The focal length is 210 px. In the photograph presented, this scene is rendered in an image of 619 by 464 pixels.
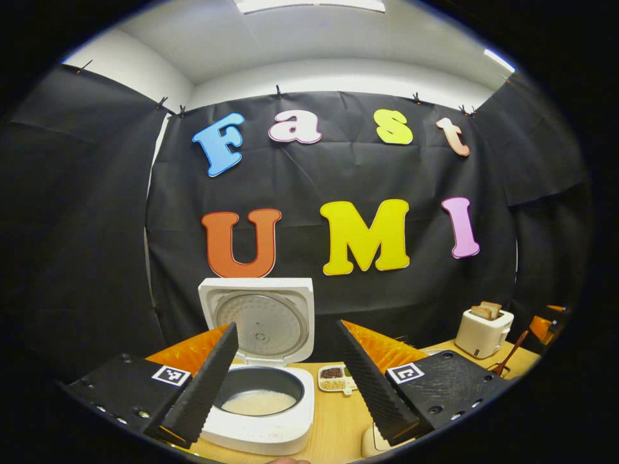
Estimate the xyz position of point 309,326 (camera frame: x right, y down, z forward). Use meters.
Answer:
(0.003, 0.217, 0.378)

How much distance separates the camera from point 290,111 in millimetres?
797

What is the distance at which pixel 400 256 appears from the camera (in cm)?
73.8

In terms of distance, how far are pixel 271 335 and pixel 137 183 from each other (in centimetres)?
87.0

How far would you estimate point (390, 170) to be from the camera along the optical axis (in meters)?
0.763

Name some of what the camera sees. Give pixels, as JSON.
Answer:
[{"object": "open rice cooker", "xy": [260, 399]}]

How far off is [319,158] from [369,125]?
314mm

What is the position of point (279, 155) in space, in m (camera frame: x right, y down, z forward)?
(-0.116, -0.351, 0.774)

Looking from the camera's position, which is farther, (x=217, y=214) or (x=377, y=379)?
(x=217, y=214)

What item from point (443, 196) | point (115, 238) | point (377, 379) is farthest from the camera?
point (443, 196)

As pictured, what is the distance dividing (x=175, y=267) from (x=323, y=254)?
0.595m

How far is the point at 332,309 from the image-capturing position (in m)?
0.711

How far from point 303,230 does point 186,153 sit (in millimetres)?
685

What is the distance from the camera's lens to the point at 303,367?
1.911 feet

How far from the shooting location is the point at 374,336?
0.117 m

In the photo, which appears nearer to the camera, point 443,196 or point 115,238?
point 115,238

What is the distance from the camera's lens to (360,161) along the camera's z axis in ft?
2.496

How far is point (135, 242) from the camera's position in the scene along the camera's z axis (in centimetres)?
62.6
